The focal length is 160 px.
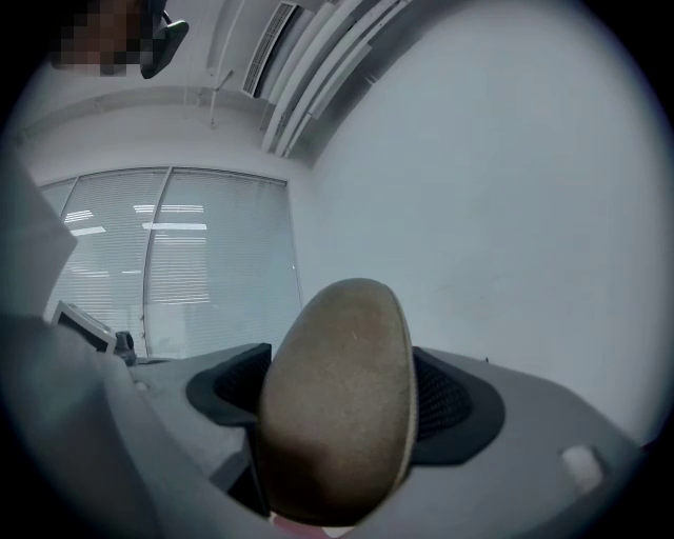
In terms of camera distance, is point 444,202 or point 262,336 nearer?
point 444,202

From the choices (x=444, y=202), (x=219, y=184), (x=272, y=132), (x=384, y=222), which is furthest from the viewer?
(x=272, y=132)

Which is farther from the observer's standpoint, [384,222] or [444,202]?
[384,222]

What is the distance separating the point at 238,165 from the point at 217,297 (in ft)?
3.704

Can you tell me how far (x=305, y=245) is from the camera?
4.246ft

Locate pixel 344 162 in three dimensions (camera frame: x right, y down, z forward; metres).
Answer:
(0.051, -0.834, 1.105)

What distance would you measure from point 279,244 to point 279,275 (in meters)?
0.243

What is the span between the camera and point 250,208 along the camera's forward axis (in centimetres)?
111.3

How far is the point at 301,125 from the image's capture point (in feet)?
3.683

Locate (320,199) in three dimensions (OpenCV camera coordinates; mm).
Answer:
(-163, -645, 1393)

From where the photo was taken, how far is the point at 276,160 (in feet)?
4.441

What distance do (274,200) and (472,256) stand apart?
55.51 inches

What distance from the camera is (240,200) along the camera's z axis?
1081mm

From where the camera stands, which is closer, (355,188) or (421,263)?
(421,263)

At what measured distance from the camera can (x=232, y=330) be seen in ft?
2.778

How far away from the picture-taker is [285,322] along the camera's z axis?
105.6 centimetres

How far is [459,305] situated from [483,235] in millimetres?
292

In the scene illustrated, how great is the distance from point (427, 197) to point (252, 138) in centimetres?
177.5

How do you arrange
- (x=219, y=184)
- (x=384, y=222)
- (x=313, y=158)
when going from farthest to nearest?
(x=313, y=158) > (x=219, y=184) > (x=384, y=222)

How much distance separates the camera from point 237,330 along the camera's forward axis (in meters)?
0.866

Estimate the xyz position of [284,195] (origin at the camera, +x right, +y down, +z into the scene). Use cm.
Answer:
(-48.5, -67.2, 132.7)

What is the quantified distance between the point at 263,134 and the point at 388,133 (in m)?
1.434

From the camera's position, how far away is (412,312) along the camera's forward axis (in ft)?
2.356
